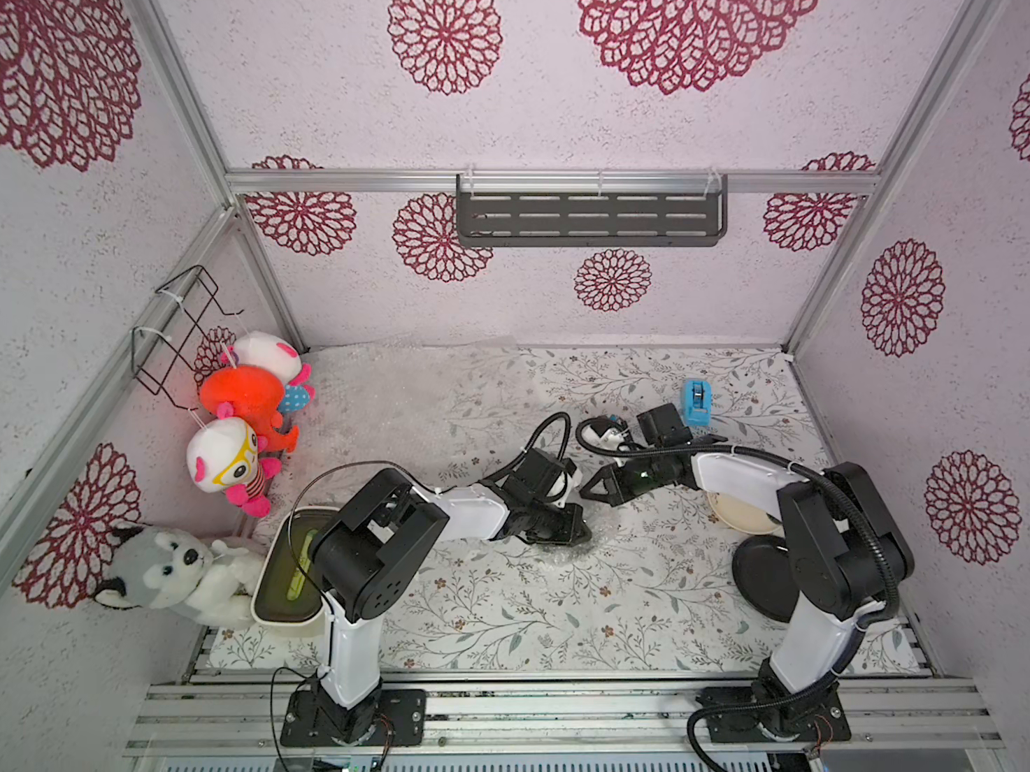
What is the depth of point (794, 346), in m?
1.260
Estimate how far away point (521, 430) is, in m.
1.090
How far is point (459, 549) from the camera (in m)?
0.929
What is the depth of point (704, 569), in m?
0.906
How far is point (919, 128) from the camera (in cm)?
86.2
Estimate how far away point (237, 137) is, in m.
0.899
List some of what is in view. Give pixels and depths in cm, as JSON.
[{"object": "grey husky plush toy", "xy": [212, 583], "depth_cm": 77.2}, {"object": "white pink plush toy", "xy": [270, 352], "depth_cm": 96.1}, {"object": "white plush doll yellow glasses", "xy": [222, 455], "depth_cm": 81.4}, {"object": "red orange plush toy", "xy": [250, 394], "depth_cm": 91.2}]
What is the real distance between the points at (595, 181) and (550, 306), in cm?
32.4
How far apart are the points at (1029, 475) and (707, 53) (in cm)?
76.3
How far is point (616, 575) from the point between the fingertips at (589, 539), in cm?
7.5
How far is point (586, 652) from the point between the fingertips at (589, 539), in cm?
18.2
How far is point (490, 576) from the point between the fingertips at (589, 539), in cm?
18.4
